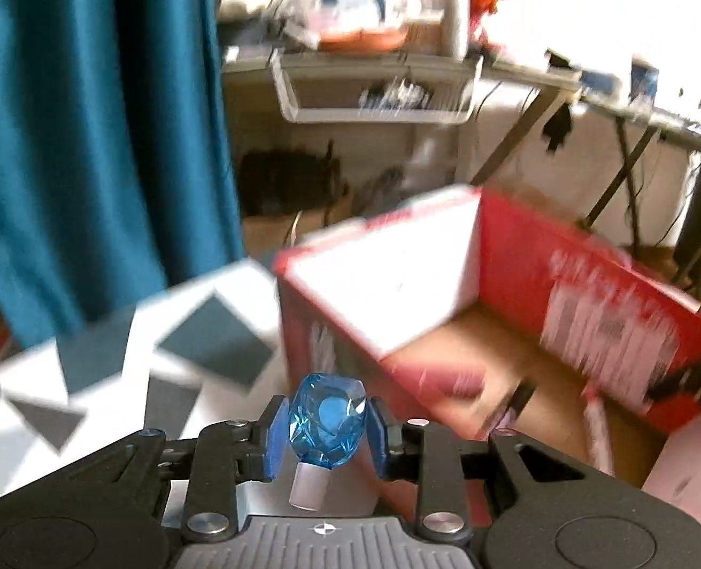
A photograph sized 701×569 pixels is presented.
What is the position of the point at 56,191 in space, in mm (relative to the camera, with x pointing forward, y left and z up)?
(320, 294, 102)

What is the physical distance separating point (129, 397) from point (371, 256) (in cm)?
24.5

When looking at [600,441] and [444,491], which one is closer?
[444,491]

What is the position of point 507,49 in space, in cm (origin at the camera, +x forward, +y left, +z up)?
(61.3, -29.5, 43.8)

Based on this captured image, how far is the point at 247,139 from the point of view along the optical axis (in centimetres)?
120.2

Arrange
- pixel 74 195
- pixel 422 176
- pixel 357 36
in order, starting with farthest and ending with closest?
pixel 422 176 → pixel 357 36 → pixel 74 195

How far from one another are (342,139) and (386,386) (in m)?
1.21

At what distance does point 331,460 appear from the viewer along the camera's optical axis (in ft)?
0.41

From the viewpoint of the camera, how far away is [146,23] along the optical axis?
1.040ft

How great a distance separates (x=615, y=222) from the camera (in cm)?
146.6

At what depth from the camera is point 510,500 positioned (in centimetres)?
6.7

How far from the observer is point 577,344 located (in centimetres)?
31.5

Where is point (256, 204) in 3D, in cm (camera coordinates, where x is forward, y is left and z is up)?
(92.7, 22.0, 19.1)

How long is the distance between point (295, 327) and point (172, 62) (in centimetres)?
33.4

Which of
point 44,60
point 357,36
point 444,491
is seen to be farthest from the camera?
point 357,36

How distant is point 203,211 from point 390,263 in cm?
27.7

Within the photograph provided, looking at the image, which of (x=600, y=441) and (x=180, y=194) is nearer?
(x=600, y=441)

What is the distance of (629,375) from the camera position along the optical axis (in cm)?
27.3

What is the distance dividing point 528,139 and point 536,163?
0.57m

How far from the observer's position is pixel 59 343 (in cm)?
36.9

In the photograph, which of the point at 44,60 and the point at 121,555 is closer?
the point at 121,555

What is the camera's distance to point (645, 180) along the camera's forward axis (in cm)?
136.7

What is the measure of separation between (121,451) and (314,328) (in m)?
0.16
